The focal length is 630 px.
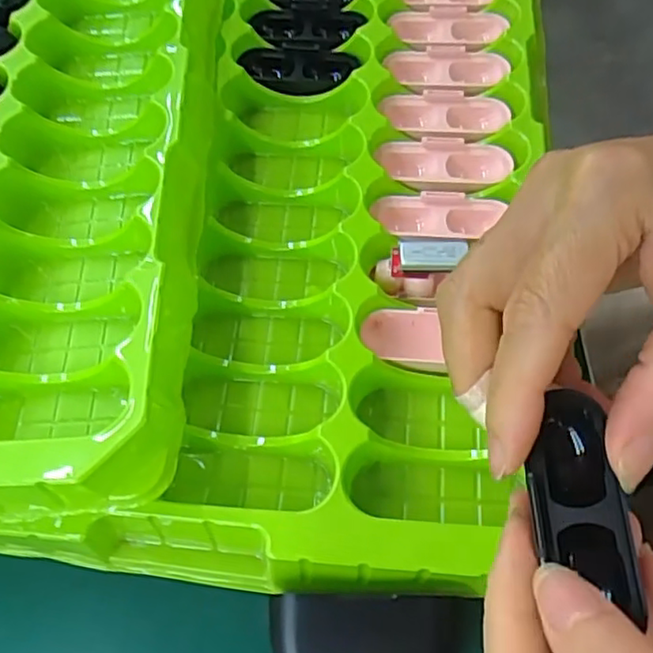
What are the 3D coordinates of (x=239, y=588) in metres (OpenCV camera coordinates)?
(-0.032, 0.096, 0.231)

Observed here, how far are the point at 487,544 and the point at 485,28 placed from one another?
27.5 cm

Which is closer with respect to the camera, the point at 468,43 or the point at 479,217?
the point at 479,217

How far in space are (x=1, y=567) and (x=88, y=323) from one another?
97mm

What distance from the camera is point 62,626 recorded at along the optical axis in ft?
0.757

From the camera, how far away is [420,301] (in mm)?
277

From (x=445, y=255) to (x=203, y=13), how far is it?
18.4cm

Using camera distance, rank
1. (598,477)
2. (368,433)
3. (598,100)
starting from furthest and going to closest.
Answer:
(598,100) > (368,433) > (598,477)

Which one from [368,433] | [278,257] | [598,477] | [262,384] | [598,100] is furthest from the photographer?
[598,100]

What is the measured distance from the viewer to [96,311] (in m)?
0.249

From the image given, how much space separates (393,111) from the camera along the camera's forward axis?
0.320 m

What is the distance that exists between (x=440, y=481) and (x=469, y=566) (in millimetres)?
43

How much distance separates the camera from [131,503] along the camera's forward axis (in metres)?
0.219

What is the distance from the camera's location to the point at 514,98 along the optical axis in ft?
1.010

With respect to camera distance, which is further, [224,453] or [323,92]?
[323,92]

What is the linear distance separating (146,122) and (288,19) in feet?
0.398

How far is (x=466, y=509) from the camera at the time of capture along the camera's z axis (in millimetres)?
239

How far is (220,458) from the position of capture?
250 mm

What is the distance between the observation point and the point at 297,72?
1.096ft

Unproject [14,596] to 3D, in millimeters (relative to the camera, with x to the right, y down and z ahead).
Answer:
(-116, 101, 235)

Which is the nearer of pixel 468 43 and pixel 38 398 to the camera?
pixel 38 398

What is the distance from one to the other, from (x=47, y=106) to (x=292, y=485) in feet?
0.720

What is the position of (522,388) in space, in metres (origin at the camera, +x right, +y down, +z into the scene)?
(0.049, 0.016, 0.159)
